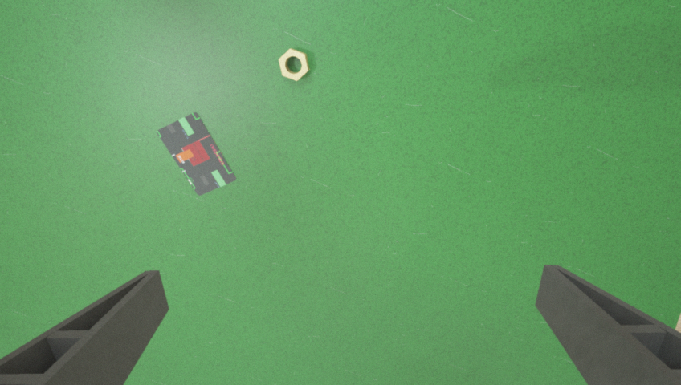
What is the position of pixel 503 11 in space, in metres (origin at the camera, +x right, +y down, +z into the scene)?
(0.152, -0.168, 0.322)

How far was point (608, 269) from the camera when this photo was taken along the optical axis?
429 mm

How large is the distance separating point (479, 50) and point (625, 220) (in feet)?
0.88

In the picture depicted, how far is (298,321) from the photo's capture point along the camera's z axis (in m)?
0.49

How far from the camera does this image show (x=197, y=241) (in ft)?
1.44

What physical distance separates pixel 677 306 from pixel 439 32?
469mm

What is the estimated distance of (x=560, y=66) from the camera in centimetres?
33.8

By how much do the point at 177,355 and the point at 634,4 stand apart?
695 millimetres

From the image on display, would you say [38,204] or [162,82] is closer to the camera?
[162,82]

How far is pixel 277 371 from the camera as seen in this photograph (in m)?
0.53

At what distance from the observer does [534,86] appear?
1.138ft

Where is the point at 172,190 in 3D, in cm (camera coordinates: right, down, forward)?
(-20.0, -0.2, 41.2)

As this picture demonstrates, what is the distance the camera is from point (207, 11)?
13.09 inches

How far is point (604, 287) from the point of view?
441 mm

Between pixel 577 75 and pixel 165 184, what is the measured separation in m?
0.46

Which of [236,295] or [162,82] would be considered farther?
[236,295]

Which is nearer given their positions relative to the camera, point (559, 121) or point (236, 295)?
point (559, 121)

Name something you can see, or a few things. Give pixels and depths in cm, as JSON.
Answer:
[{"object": "nut", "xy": [286, 68], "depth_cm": 33.9}, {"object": "card", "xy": [197, 154], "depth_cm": 39.1}]
